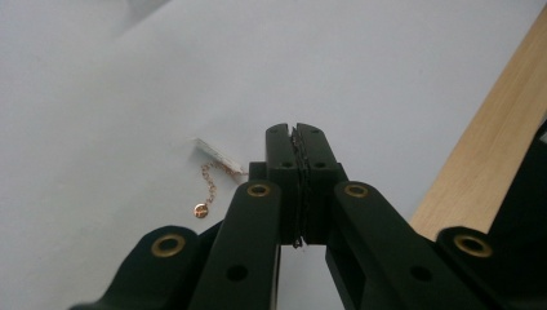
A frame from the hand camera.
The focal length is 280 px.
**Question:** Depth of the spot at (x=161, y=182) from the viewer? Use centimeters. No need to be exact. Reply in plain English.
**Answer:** By my estimate, the spot at (x=161, y=182) is 15 centimeters from the camera.

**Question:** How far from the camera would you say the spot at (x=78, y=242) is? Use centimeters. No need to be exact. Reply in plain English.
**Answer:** The camera sees the spot at (x=78, y=242) at a depth of 13 centimeters.

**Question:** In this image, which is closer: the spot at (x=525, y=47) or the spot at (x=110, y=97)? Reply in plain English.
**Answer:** Depth-wise, of the spot at (x=525, y=47) and the spot at (x=110, y=97), the nearer is the spot at (x=110, y=97).

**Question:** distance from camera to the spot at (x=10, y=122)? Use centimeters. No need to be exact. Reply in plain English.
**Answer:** The spot at (x=10, y=122) appears at a camera distance of 15 centimeters.

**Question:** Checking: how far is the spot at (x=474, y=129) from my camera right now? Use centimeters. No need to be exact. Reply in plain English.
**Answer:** Relative to the camera, the spot at (x=474, y=129) sits at a depth of 21 centimeters.

